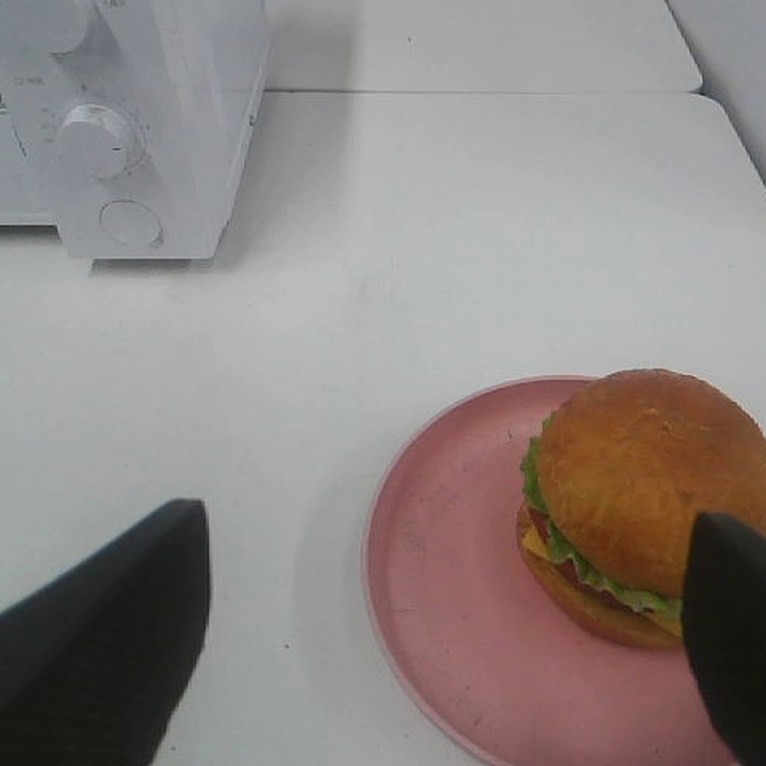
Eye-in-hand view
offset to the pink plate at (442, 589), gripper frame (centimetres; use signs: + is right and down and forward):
(-0.2, +16.4, +20.9)
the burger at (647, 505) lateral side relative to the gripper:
right
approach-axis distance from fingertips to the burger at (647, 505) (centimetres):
16.4
